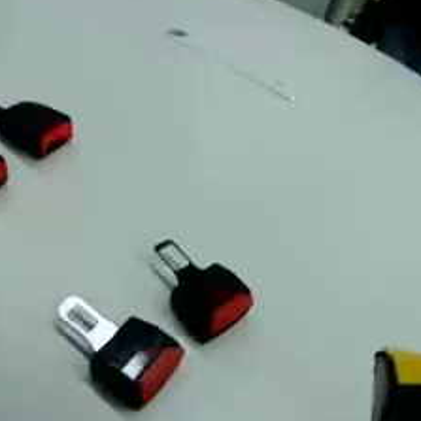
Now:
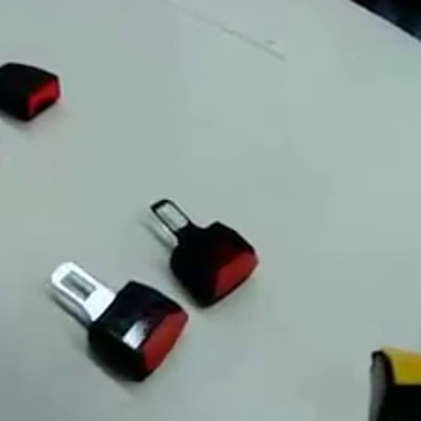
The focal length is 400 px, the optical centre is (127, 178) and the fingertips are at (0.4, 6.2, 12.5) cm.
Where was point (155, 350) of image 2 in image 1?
[152, 381]
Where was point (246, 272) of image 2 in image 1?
[241, 312]
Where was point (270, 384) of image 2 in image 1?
[263, 418]
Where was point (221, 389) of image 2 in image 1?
out of view
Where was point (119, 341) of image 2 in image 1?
[118, 372]
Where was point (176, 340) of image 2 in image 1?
[173, 373]
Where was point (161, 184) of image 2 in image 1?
[165, 223]
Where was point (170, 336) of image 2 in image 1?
[167, 369]
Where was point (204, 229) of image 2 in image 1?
[204, 270]
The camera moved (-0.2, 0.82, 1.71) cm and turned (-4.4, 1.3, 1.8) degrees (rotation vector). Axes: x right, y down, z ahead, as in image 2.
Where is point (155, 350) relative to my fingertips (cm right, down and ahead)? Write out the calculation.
Same point in image 1: (152, 381)
Lens distortion: too large to triangulate
Depth by eye ≈ 21.6 cm
Right of the camera ≈ 1.6 cm
Down from the camera ≈ 10.0 cm
Offset = (right, down, depth) − fingertips = (1.6, 10.0, 21.6) − (0.4, 6.2, 12.5) = (1.2, 3.8, 9.1) cm
Between the fingers? no
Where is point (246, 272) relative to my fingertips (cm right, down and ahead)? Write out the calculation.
Same point in image 1: (241, 312)
Lens distortion: too large to triangulate
Depth by eye ≈ 26.5 cm
Right of the camera ≈ 8.3 cm
Down from the camera ≈ 6.6 cm
Offset = (right, down, depth) − fingertips = (8.3, 6.6, 26.5) − (0.4, 6.2, 12.5) = (7.9, 0.4, 14.0) cm
Between the fingers? no
